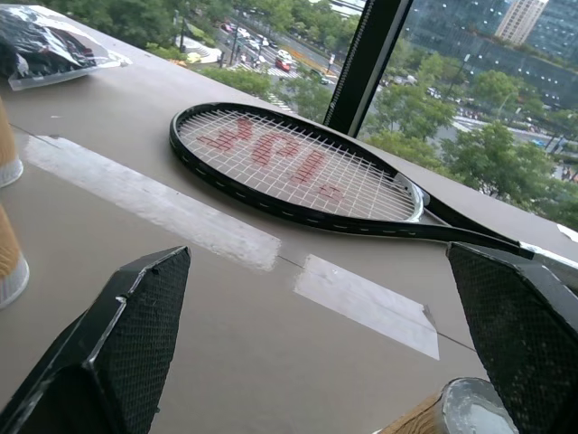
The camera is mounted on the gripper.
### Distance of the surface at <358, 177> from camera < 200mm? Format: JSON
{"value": false}

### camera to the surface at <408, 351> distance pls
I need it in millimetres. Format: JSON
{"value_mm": 268}

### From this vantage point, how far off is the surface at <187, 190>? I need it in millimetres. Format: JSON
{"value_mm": 354}

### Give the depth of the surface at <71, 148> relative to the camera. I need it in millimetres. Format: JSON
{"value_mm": 358}

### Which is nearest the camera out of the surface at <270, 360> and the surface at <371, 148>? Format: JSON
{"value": "surface at <270, 360>"}

